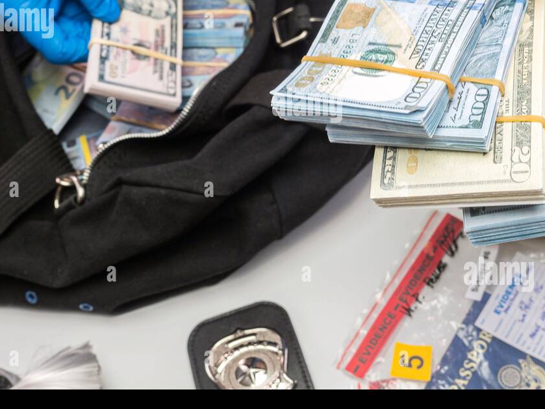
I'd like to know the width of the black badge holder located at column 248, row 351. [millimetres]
74 mm

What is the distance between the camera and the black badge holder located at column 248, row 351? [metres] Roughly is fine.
0.73 m

